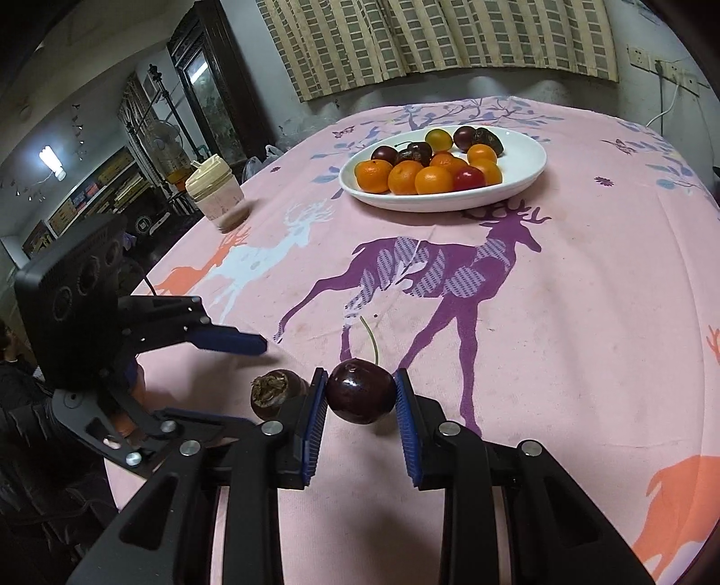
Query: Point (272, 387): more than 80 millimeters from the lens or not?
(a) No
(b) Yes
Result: b
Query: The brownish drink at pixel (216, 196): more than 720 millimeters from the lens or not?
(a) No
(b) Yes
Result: a
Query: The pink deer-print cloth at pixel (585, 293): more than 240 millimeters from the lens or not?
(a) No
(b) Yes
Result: a
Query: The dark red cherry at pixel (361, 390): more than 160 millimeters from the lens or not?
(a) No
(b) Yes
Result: a
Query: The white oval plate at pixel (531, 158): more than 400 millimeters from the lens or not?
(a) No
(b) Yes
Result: a
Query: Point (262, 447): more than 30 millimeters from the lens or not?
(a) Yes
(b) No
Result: a
